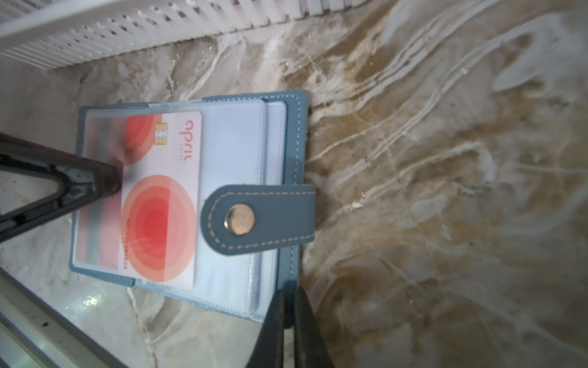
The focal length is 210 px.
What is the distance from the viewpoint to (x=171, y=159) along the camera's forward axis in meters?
0.109

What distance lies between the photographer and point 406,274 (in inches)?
3.33

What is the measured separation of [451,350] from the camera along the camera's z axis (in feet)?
0.259

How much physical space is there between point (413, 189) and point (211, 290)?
0.336 feet

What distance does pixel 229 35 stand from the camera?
0.377ft

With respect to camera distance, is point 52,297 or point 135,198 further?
point 52,297

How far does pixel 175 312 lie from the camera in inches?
4.62

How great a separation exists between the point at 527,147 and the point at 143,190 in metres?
0.174

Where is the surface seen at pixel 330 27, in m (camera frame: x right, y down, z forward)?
(0.019, -0.069, 0.099)

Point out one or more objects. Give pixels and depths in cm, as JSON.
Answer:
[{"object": "pale credit card", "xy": [159, 217], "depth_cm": 11.1}]

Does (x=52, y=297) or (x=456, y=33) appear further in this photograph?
(x=52, y=297)

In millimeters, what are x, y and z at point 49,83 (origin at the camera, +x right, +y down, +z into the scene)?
(-190, -73, 163)

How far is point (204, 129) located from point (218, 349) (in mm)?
107

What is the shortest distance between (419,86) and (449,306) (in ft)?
0.274

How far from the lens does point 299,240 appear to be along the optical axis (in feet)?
0.262

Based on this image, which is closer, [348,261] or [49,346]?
[348,261]

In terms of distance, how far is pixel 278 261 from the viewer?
0.096 m

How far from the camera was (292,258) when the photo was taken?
3.73 inches
